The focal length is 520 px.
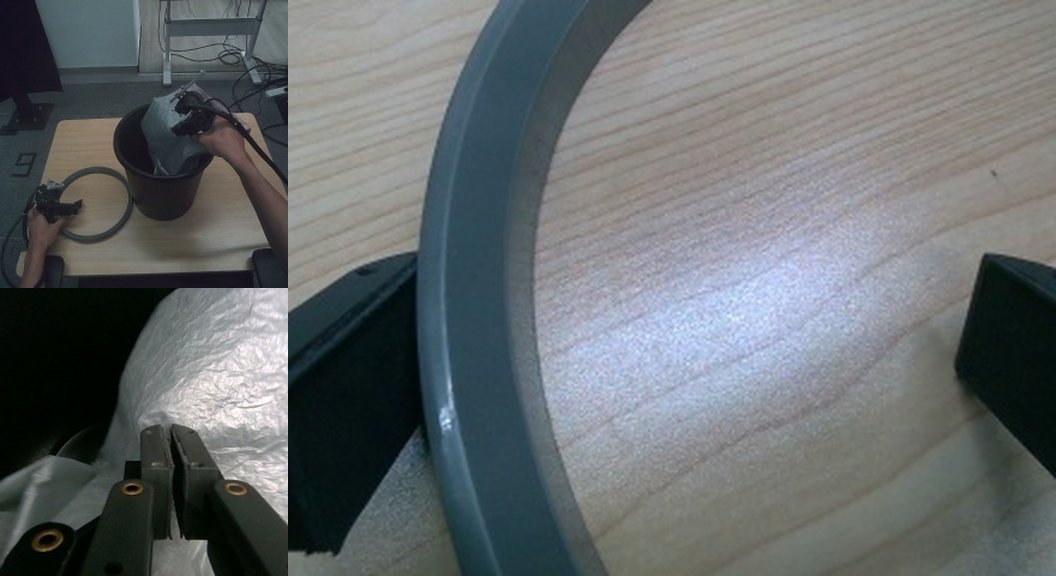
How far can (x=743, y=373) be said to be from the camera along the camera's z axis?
9.6cm

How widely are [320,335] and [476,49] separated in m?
0.057

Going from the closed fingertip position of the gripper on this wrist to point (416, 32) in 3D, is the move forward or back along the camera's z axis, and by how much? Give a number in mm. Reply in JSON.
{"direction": "forward", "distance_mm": 19}

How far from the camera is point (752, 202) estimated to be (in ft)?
0.359

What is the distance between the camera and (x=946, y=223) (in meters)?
0.109

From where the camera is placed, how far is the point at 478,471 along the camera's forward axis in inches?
2.57

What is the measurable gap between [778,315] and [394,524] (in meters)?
0.076

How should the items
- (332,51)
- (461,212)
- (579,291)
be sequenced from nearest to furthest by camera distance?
(461,212)
(579,291)
(332,51)

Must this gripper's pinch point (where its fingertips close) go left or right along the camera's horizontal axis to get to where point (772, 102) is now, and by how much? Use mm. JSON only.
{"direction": "right", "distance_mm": 18}

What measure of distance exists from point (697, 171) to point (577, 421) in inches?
2.25

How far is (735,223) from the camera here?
0.107 meters

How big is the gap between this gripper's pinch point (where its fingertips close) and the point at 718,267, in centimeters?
0.6

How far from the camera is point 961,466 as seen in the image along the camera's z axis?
9.0cm

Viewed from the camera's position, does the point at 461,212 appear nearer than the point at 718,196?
Yes

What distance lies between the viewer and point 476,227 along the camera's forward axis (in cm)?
7.8

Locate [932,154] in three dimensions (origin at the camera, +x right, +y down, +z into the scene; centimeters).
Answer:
(5.8, -3.0, 11.5)

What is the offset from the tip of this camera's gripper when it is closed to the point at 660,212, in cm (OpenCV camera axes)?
(-0.7, -1.1, 0.1)

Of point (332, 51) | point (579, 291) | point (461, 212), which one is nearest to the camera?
point (461, 212)

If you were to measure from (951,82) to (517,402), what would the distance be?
121mm

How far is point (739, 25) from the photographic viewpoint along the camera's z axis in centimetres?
12.9

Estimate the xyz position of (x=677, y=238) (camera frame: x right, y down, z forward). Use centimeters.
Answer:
(0.1, -1.0, 10.6)

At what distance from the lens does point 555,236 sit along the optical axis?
4.16 inches

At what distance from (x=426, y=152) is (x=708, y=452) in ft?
0.284

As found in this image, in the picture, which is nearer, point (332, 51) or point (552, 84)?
point (552, 84)

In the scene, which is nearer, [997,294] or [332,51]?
[997,294]

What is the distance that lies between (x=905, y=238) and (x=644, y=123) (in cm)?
6.1

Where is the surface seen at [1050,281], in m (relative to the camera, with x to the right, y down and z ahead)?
(0.054, -0.001, 0.073)
